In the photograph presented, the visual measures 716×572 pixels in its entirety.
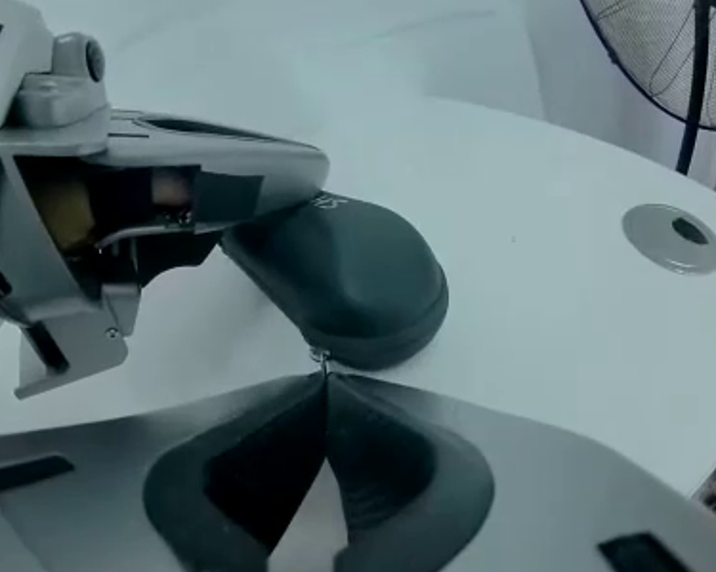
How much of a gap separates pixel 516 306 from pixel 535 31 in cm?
72.1

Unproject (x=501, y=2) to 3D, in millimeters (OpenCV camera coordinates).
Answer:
(317, -564, 392)

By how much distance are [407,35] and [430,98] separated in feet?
0.431

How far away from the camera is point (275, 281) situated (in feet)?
0.403

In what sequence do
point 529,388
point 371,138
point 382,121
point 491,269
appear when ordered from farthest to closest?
point 382,121 → point 371,138 → point 491,269 → point 529,388

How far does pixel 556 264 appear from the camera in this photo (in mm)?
147

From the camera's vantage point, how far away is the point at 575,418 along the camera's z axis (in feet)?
0.315

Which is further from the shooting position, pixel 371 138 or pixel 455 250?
pixel 371 138

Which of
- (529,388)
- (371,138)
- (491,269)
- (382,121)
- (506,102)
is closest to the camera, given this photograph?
(529,388)

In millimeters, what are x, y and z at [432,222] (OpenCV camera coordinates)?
(54, -45, 202)

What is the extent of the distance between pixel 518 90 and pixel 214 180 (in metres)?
0.738

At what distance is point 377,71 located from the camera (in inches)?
17.51

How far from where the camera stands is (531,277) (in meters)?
0.146

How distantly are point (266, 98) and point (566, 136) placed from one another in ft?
1.529

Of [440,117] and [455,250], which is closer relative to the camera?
[455,250]

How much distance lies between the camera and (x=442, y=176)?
0.243 m

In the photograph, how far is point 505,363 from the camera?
0.395 feet

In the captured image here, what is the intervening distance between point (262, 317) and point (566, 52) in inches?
34.20

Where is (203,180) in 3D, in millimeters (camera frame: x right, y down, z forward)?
(-48, -32, 77)

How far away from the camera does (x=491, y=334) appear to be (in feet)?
0.432

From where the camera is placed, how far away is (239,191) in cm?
9.0

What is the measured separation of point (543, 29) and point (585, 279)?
2.339 ft
